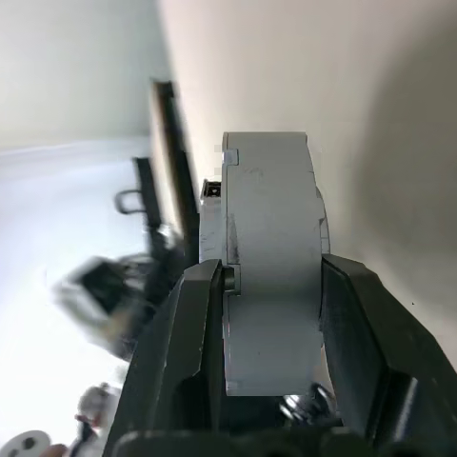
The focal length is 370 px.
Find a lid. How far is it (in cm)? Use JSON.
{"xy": [269, 200], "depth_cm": 9.8}
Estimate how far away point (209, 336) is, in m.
0.066
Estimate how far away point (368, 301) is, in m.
0.072
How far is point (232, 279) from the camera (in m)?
0.091
